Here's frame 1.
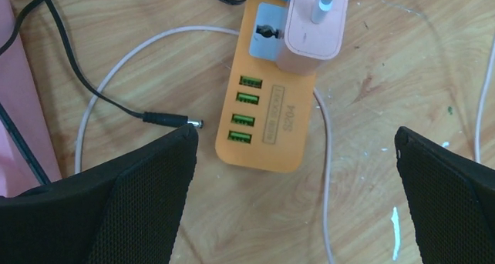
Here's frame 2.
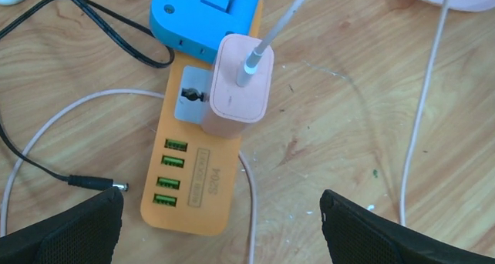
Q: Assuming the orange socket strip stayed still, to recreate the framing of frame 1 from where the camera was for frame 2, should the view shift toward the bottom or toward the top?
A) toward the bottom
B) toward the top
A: A
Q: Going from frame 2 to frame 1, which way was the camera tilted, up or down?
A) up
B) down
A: B
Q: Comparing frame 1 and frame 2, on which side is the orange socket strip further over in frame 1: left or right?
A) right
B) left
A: A
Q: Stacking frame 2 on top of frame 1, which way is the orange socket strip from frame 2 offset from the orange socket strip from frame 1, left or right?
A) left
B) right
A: A
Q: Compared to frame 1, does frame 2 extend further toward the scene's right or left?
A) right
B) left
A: A
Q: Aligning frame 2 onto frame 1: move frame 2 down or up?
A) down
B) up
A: B
